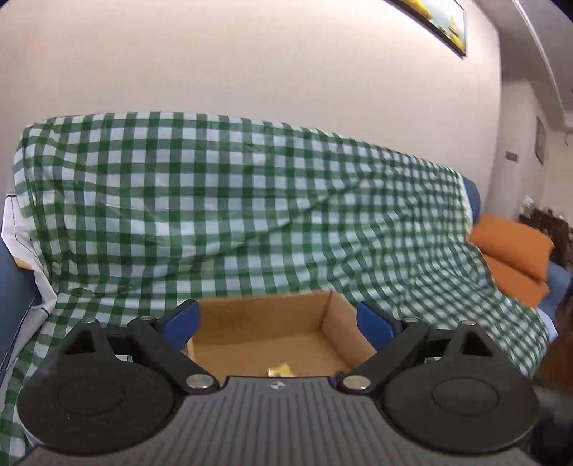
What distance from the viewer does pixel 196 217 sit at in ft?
2.017

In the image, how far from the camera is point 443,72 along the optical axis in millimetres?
986

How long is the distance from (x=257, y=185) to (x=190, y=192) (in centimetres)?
16.9

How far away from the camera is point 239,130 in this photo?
64.3cm

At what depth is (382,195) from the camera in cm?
84.0

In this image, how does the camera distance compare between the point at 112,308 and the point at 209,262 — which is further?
the point at 209,262

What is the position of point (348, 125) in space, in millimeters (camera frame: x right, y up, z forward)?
(238, 397, 847)

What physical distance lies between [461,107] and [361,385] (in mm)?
1650

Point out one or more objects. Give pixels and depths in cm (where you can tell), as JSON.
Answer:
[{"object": "orange cushion", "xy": [512, 244]}, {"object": "cardboard box", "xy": [263, 315], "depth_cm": 45.5}]

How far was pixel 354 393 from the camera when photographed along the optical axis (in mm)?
56

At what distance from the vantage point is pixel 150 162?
21.95 inches

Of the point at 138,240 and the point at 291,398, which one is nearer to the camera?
the point at 291,398

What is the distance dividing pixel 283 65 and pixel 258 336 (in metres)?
0.756

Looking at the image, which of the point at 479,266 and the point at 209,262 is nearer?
the point at 209,262

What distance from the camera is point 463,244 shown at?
1.029m

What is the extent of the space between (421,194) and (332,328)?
728 mm

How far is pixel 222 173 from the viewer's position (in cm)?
62.8

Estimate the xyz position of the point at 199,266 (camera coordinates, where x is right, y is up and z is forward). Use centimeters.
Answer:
(-19.5, -6.6, 62.3)
